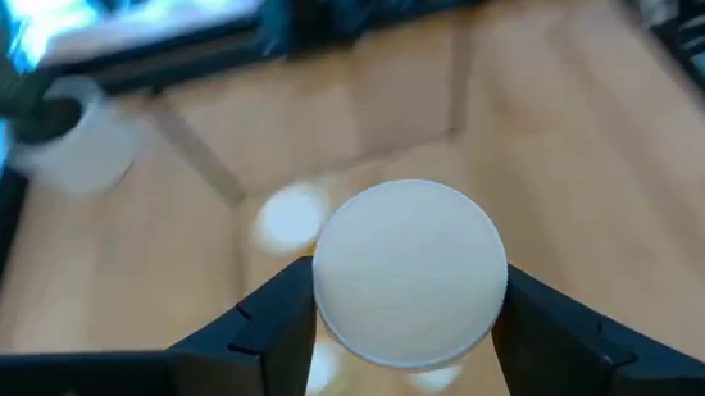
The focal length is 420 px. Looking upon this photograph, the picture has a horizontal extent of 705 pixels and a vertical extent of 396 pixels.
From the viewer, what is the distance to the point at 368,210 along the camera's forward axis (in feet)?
0.336

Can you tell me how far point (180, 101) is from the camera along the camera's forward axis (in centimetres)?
51.2

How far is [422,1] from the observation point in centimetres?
51.0

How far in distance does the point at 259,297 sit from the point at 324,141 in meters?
0.368

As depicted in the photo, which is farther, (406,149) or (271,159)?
(271,159)

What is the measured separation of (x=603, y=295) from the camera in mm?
311

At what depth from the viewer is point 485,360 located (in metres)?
0.266

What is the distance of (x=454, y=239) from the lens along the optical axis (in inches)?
3.85

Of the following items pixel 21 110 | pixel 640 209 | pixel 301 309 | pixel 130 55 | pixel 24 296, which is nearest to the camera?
pixel 301 309

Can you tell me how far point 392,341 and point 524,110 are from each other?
14.80 inches

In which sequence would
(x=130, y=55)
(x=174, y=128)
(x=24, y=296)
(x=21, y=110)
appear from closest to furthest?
(x=21, y=110) < (x=24, y=296) < (x=174, y=128) < (x=130, y=55)

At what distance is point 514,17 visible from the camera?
0.475 m

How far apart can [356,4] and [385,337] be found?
1.574ft

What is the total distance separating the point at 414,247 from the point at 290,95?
412 millimetres

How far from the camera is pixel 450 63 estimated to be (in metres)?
0.457

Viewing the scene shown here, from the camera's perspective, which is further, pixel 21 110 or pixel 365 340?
pixel 21 110

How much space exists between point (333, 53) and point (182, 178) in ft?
0.742

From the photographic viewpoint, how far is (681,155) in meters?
0.354

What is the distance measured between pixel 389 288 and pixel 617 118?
1.285ft

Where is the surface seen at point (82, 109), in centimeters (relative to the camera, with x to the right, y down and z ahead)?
(-27.3, -8.9, 43.2)

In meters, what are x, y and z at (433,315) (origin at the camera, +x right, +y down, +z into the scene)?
(0.018, 0.027, 0.092)

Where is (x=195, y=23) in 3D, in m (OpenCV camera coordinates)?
(-0.207, -0.231, 0.562)
